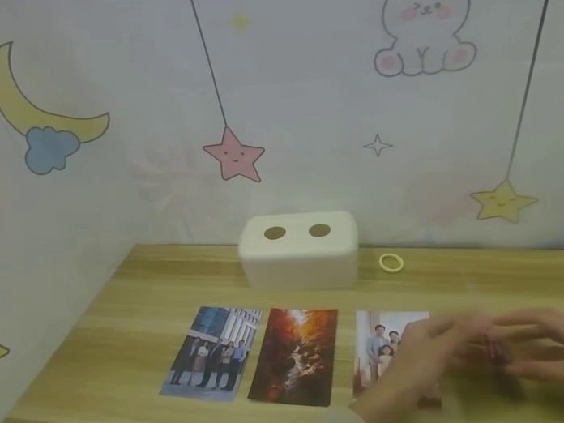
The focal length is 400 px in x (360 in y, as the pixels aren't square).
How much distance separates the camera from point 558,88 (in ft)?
1.471

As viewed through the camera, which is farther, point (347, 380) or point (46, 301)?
point (46, 301)

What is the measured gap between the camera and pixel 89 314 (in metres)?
0.642

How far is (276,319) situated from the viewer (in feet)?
1.907

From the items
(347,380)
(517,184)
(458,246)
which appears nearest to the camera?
(347,380)

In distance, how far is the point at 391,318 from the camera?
552 millimetres

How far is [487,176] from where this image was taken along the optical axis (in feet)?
1.822

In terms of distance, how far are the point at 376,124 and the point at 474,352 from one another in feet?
1.141

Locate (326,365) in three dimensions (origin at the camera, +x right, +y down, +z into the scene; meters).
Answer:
(0.058, 0.221, 0.506)

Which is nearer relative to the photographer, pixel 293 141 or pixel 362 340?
pixel 362 340

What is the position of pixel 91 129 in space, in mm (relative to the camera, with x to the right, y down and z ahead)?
(-296, -141, 637)

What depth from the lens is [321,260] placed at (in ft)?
1.938

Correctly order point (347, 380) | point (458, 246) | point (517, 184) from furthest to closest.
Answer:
point (458, 246), point (517, 184), point (347, 380)

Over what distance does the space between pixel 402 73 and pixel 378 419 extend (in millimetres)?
431

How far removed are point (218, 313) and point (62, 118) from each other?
1.331ft

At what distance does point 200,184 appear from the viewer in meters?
0.679

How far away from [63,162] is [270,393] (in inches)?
19.19

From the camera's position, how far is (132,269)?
71.6cm

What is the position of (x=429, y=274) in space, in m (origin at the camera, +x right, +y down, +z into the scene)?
(0.229, 0.109, 0.601)

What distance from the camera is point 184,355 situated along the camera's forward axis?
55.6cm

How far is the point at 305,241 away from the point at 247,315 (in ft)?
0.495

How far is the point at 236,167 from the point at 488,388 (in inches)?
18.32
